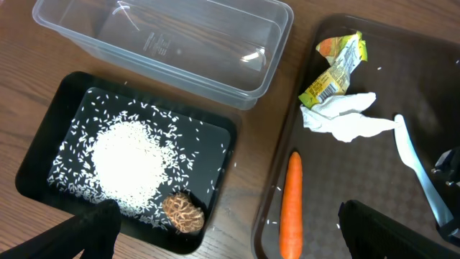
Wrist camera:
- Considering only up and down in the image, which one takes the gripper away from the orange carrot?
A: down
B: up
- B
- Toward the black tray @ (x=182, y=244): must the orange carrot shift left or right in the frame?
A: left
B: right
- A
- In this photo, which way must the orange carrot travel vertically to reach the white tissue: up or down?
A: up
B: down
- A
